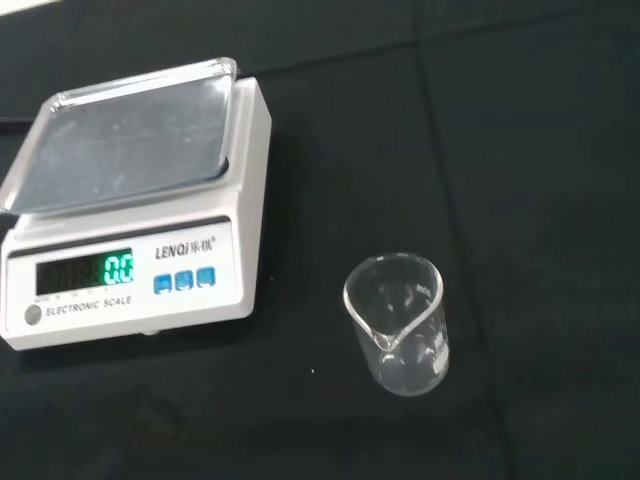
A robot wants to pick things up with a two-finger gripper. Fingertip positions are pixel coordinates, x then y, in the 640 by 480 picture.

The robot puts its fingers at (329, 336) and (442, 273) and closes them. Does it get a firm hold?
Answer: Yes

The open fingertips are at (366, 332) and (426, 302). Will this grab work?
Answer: No

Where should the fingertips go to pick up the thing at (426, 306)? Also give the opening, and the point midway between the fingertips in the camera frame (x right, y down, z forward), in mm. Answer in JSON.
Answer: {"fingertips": [[336, 332], [465, 306]], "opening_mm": 74, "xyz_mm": [44, 45, 346]}

